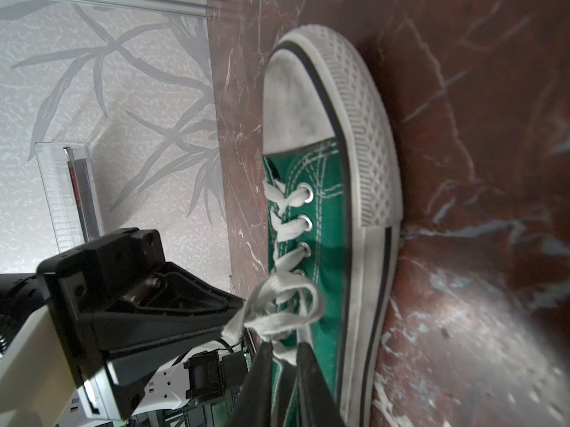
- pixel (558, 384) to pixel (99, 208) dist (inches): 32
- depth order pixel (99, 208) vs pixel (158, 328) - farther: pixel (99, 208)
- depth of pixel (221, 98) (inches): 21
- pixel (548, 89) vs pixel (175, 315) farther: pixel (175, 315)
- closest between pixel (430, 98) and pixel (558, 384): pixel (558, 384)
- true distance pixel (158, 328) to pixel (548, 89) (inches): 7
